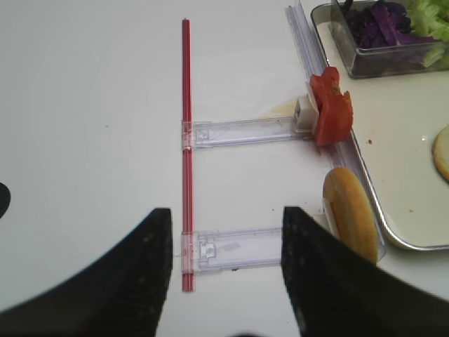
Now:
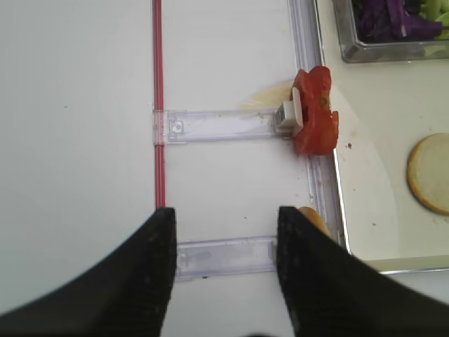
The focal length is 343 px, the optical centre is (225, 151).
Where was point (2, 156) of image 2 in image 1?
[46, 166]
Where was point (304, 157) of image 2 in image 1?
[327, 155]
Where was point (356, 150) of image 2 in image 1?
[376, 145]
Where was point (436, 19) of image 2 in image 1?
[426, 35]
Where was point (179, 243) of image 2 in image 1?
[206, 235]
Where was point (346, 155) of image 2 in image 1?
[367, 149]
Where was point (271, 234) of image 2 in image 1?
hidden
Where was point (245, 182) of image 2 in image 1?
[270, 177]
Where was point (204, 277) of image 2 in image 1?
[234, 269]
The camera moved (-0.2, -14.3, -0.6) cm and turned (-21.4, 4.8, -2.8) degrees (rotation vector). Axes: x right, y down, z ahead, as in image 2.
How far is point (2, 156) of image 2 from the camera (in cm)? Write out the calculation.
Same point in image 1: (46, 166)
Lens distortion: small
Corrected for the turn = (46, 166) rotated by (21.4, -4.8, 2.8) degrees = (-3, 20)
Parallax in y = 20 - 156 = -136 px
Pixels from centre = 20 - 151 = -131 px
Depth = (focal length * move down - pixels from centre * move ahead) / parallax = (343 * (-14.3) - (-131) * (-0.6)) / (-136) = (-4904.9 - 78.6) / (-136) = -4983.5 / (-136) = 36.6 cm
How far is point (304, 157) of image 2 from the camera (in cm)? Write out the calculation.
Same point in image 1: (327, 155)
Lens distortion: small
Corrected for the turn = (327, 155) rotated by (21.4, -4.8, 2.8) degrees = (305, 27)
Parallax in y = 27 - 157 = -130 px
Pixels from centre = 27 - 151 = -124 px
Depth = (focal length * move down - pixels from centre * move ahead) / parallax = (343 * (-14.3) - (-124) * (-0.6)) / (-130) = (-4904.9 - 74.4) / (-130) = -4979.3 / (-130) = 38.3 cm
